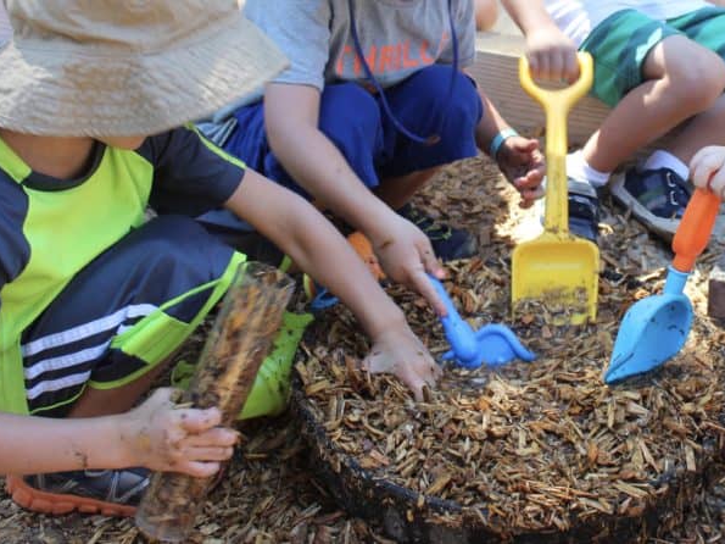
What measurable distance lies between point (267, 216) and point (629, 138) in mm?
1045

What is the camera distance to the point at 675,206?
235 centimetres

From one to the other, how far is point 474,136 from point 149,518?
1194 millimetres

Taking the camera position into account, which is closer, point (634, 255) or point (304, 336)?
point (304, 336)

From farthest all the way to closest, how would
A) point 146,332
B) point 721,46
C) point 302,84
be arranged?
point 721,46, point 302,84, point 146,332

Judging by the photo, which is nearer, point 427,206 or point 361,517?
point 361,517

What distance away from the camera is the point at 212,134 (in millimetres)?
2251

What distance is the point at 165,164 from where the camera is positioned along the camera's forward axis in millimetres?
1727

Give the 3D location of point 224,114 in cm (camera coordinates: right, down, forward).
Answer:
(-29, -34, 223)

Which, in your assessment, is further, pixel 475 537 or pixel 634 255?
pixel 634 255

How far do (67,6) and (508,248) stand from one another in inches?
49.1

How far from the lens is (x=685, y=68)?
2.32 metres

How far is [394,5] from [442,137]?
0.29 m

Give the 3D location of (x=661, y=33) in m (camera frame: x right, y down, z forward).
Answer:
(0.70, -0.56, 2.41)

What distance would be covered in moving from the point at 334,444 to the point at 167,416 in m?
0.33

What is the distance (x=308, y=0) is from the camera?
2010 mm

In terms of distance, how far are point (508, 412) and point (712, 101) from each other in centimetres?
113

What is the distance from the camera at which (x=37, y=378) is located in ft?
5.14

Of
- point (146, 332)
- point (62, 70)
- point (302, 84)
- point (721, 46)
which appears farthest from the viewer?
point (721, 46)

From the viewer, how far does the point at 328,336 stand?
1797mm

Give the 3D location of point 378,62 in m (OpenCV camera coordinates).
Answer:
(0.03, -0.43, 2.14)

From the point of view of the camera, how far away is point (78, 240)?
1.56 m

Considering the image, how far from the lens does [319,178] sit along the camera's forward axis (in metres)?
1.88
